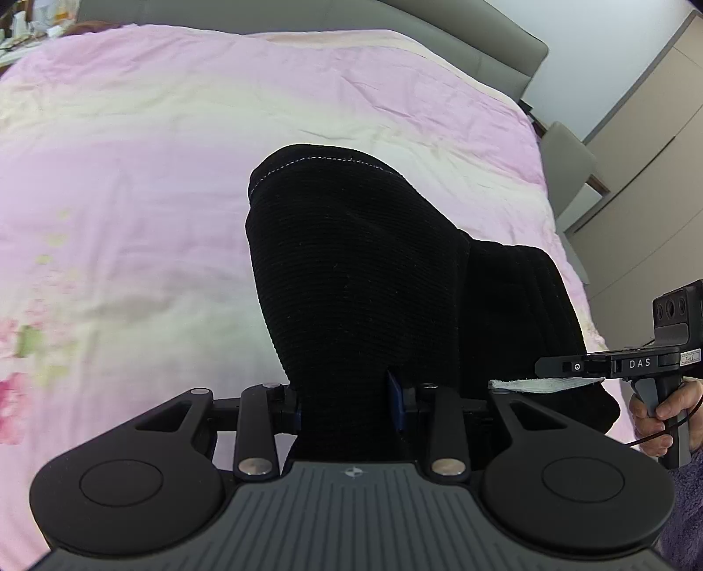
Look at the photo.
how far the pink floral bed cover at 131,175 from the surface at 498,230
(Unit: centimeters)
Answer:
72.1 cm
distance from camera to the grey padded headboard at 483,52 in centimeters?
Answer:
100.8 cm
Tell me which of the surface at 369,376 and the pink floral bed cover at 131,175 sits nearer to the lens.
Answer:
the surface at 369,376
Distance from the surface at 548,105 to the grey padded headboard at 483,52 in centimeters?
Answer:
58.4 cm
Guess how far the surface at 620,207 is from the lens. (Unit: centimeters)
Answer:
136.6 cm
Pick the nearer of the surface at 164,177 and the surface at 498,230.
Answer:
the surface at 164,177
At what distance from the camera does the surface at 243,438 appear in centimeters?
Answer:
7.1 cm
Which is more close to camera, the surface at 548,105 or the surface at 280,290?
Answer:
the surface at 280,290
